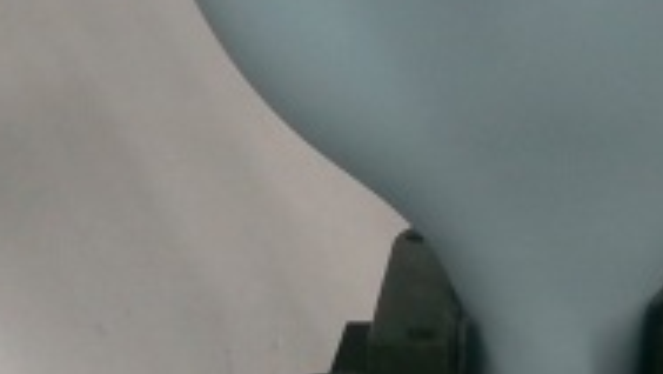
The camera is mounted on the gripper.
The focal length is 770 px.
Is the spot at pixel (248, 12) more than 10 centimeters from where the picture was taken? no
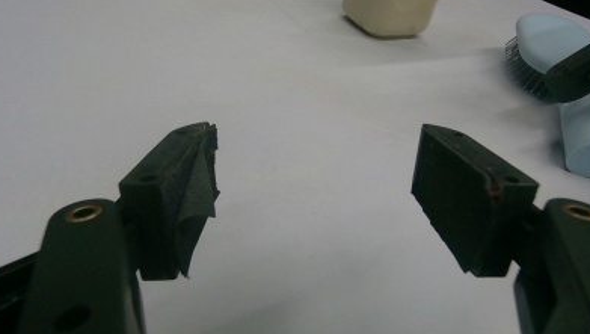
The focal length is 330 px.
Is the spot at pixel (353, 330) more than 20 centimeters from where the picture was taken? no
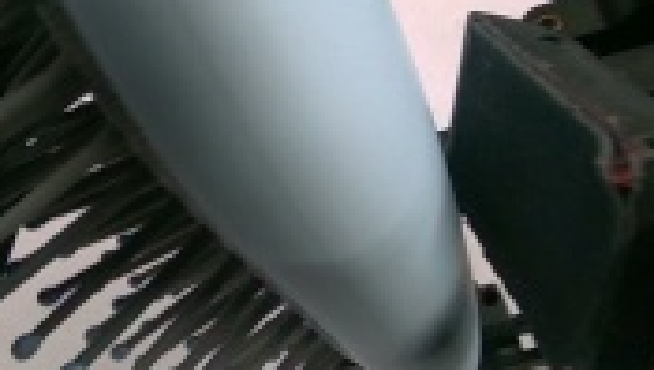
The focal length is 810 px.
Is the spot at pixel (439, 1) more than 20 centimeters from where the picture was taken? yes
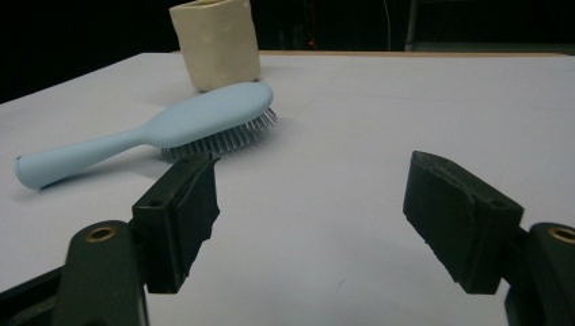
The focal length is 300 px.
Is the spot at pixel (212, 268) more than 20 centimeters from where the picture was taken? no
